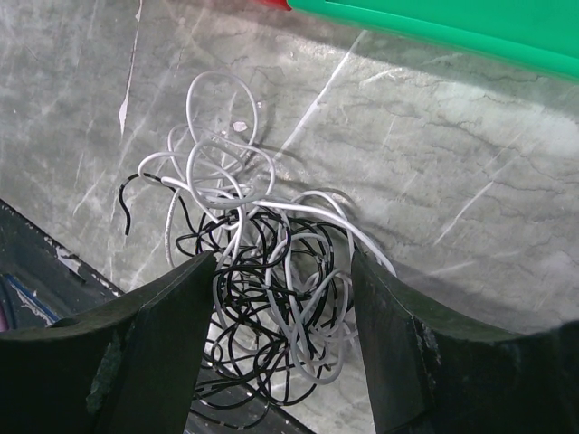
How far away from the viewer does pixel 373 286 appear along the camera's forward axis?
0.349 feet

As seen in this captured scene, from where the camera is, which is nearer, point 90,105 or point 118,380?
point 118,380

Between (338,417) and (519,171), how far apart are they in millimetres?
139

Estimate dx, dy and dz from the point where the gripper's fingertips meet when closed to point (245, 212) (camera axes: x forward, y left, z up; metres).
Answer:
(0.015, 0.018, 0.020)

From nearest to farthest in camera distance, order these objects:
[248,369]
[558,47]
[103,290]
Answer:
[558,47] → [248,369] → [103,290]

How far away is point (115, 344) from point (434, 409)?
0.200ft

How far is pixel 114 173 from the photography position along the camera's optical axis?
0.23 m

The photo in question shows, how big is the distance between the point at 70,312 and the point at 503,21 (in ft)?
1.06

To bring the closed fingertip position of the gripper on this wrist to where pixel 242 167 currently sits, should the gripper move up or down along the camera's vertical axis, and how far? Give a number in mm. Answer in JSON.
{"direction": "up", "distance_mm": 43}

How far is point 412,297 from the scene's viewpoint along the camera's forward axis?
0.10m

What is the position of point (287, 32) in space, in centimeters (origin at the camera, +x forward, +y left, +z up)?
(15.7, 0.4, 8.2)

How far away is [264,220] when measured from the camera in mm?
164

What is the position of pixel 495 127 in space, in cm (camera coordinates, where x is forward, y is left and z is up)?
(12.6, -7.1, 3.1)

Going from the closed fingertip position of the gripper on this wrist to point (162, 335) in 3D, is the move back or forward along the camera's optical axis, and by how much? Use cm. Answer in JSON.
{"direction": "back", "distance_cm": 6.0}

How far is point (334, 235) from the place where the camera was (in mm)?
160

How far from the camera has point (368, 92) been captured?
0.474 ft

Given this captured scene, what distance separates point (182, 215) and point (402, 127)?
5.14 inches

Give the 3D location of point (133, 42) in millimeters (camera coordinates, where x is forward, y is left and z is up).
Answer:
(202, 94, 99)

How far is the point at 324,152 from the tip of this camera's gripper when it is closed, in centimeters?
5.0

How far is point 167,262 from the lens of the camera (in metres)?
0.22

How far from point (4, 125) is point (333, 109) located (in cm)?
28.1

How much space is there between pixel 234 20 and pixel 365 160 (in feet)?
0.31

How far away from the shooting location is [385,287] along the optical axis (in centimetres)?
10.2

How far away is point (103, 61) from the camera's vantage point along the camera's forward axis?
21.6 cm

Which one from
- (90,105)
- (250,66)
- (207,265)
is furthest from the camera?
(90,105)

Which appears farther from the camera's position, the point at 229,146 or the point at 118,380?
the point at 229,146

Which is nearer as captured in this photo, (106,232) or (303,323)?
(303,323)
